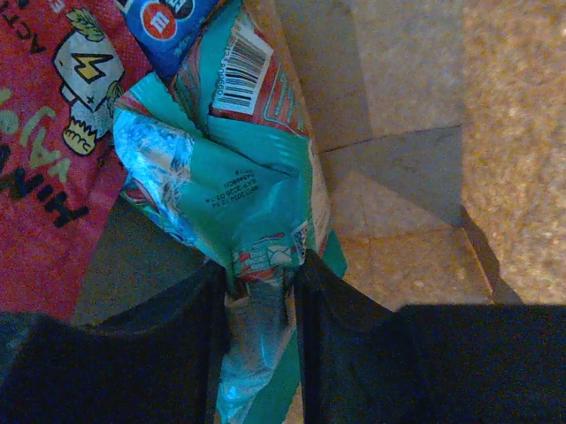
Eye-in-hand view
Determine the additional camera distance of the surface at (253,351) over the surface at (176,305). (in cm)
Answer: 3.6 centimeters
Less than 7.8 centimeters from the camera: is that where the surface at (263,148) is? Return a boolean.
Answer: False
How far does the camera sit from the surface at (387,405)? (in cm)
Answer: 4.1 centimeters
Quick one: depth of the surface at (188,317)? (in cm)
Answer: 7.4 centimeters
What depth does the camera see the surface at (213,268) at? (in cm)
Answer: 11.3 centimeters
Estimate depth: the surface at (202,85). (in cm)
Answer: 10.4 centimeters
